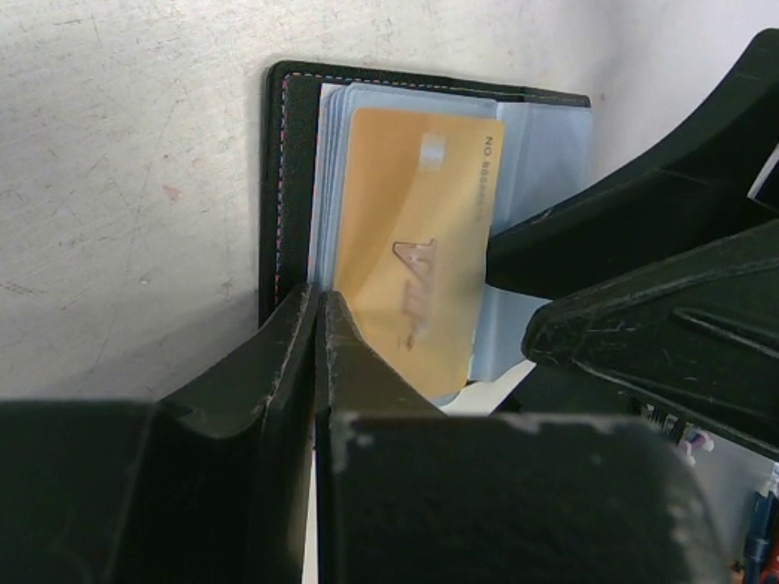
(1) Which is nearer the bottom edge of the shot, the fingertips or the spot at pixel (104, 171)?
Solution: The fingertips are nearer the bottom of the shot than the spot at pixel (104, 171).
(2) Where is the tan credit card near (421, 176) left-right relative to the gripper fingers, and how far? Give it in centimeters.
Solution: Estimate: 2.7 centimeters to the right.
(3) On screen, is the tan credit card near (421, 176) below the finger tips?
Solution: No.
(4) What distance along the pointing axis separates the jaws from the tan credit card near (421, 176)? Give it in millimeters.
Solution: 33 millimeters more.
